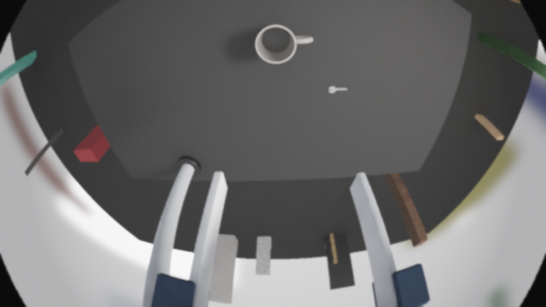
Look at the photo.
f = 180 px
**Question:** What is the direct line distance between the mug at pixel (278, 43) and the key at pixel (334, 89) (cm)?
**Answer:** 17.7 centimeters.

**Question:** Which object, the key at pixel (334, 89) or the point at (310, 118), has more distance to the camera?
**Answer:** The point at (310, 118).

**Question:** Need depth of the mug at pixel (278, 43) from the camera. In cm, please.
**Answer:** 34.7 centimeters.

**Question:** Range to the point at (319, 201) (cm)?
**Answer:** 211.5 centimeters.

